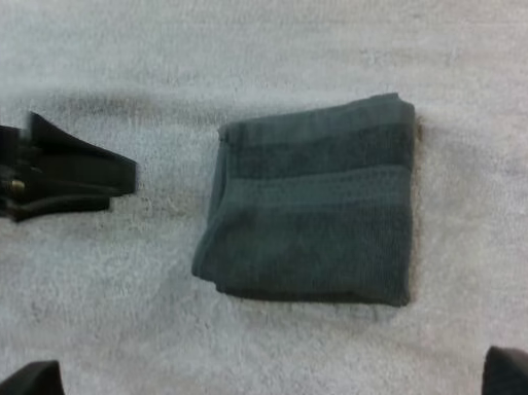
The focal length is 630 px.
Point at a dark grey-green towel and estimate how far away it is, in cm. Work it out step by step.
Pixel: (311, 221)
Edge pixels: (212, 191), (410, 200)
Size in the image = √((410 - 212)² + (200 - 191)²) = 198 px
Physical size ≈ 15.0 cm
Distance = focal length × physical size / size in the image = 630 × 15.0 / 198 = 47.7 cm
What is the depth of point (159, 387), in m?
0.46
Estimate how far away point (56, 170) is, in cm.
41.6
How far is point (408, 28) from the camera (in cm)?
48.9
